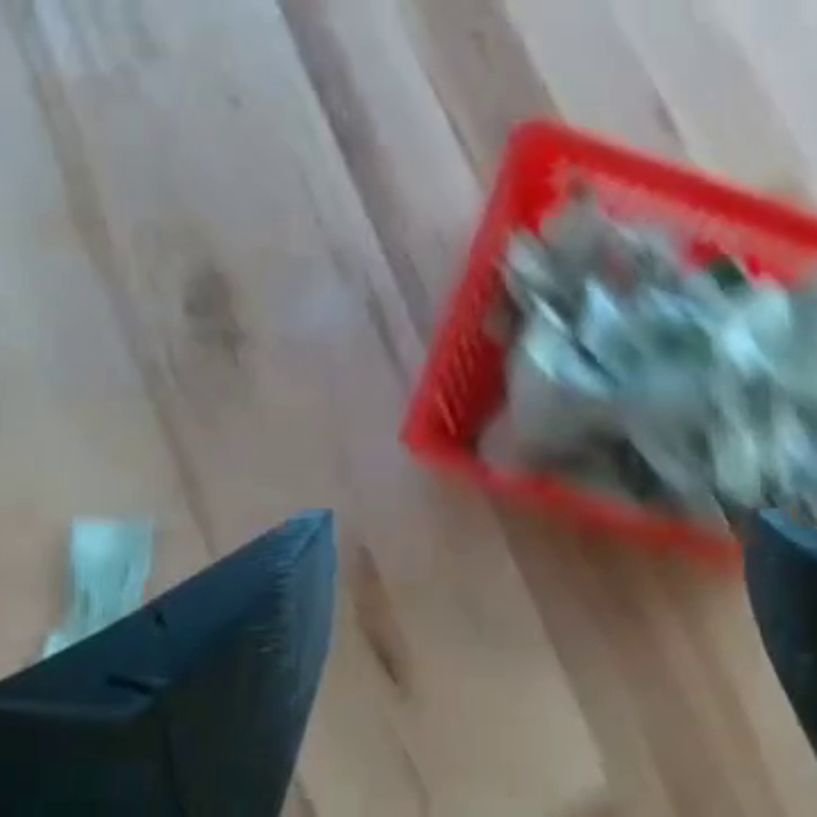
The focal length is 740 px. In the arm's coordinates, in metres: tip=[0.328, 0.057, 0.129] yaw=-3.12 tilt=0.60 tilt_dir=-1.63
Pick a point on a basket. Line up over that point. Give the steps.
Basket: at (720, 216)
Going straight down, the gripper lands at: (488, 567)
Error right in the picture ≈ 0.074 m
Error up in the picture ≈ 0.113 m
Picture right, in the arm's axes = (cos(yaw), sin(yaw)) = (cos(-3.12), sin(-3.12)) = (-1.000, -0.022)
Picture up, in the arm's axes = (-sin(yaw), cos(yaw)) = (0.022, -1.000)
Move = error right × picture right + error up × picture up = 0.074 × (-1.000, -0.022) + 0.113 × (0.022, -1.000) = (-0.072, -0.115) m
New position = tip + move = (0.328, 0.057) + (-0.072, -0.115) = (0.256, -0.058) m
Distance to move = √((-0.072)² + (-0.115)²) = 0.136 m
Already lined up (within 0.02 m)? 0.136 ≥ 0.02, so no
